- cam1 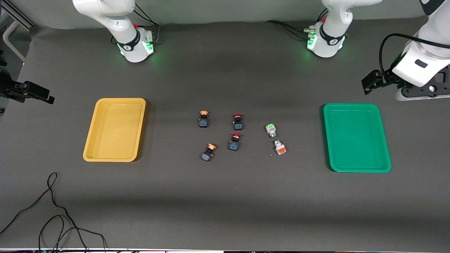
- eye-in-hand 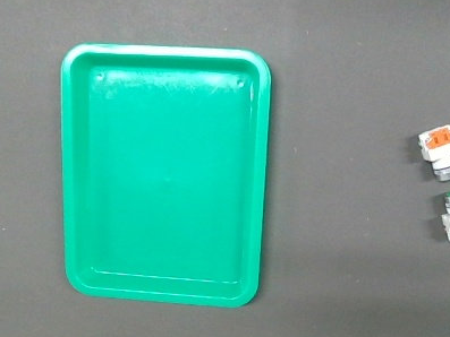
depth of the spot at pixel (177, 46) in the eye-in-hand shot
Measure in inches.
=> 22.8
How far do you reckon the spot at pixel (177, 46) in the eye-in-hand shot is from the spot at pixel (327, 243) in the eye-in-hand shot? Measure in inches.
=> 12.8
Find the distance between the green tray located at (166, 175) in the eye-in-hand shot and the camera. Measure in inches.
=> 23.5
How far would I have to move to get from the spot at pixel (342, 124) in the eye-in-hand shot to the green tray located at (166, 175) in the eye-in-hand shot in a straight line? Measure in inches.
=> 9.5
